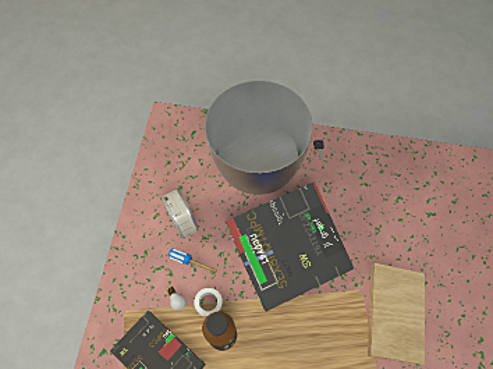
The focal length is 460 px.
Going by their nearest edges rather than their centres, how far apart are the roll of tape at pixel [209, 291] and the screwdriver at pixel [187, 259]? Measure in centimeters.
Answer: 3.0 cm.
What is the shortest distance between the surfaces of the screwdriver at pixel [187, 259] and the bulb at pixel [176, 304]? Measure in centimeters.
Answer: 4.4 cm.
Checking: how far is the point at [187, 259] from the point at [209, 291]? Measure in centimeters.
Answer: 7.1 cm.
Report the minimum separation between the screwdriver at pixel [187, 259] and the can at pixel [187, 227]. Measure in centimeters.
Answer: 2.2 cm.
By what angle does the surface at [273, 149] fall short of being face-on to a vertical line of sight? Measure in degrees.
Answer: 0°.
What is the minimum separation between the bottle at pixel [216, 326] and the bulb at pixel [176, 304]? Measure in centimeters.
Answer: 5.4 cm.
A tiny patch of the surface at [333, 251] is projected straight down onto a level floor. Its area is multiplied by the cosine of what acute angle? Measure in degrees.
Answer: 19°.
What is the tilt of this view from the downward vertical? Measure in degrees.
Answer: 26°.
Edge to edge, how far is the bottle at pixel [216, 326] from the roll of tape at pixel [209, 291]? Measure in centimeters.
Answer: 1.0 cm.
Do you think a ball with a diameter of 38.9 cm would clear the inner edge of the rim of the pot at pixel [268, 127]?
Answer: No.
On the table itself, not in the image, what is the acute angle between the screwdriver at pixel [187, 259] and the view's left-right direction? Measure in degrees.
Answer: 23°.
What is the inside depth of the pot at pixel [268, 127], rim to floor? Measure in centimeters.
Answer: 11.2 cm.
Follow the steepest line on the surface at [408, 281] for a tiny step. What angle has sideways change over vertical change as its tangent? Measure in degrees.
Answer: 75°.
